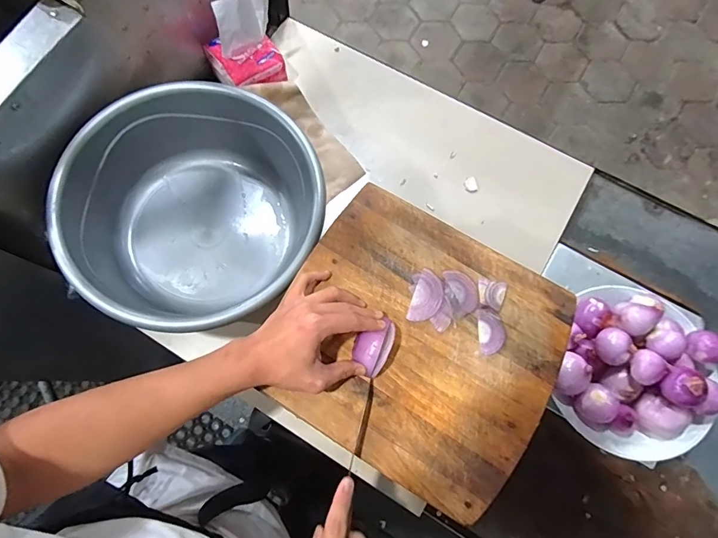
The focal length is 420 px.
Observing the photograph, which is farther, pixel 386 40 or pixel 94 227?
pixel 386 40

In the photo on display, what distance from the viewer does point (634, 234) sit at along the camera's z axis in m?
0.703

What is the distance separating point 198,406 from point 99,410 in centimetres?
8.3

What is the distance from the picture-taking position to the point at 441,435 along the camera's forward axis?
460mm

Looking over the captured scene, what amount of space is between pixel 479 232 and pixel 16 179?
655mm

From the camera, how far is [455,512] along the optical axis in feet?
1.445

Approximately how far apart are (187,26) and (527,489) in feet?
2.712

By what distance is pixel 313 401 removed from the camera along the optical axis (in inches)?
18.01

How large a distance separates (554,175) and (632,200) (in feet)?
0.453

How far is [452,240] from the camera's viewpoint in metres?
0.520

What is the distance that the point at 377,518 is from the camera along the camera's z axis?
130.6 cm

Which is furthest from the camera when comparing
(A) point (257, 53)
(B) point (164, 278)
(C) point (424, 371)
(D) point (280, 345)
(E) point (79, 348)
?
(E) point (79, 348)

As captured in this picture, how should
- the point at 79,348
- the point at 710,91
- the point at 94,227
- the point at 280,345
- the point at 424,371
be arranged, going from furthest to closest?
the point at 710,91 > the point at 79,348 > the point at 94,227 > the point at 424,371 > the point at 280,345

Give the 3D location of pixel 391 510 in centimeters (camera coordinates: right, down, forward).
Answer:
(9.4, 74.4, 131.6)

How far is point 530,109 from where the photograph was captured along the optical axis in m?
1.839

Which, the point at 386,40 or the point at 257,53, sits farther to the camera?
the point at 386,40

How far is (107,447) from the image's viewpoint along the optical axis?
342 mm

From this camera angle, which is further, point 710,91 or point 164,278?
point 710,91

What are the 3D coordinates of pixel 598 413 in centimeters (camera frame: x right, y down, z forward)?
(30.1, 18.4, 56.4)

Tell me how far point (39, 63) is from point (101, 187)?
0.163 meters

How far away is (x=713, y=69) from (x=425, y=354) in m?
2.195

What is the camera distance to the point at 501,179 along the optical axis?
2.303 ft

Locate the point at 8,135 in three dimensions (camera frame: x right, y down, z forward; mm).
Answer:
(-413, -158, 465)
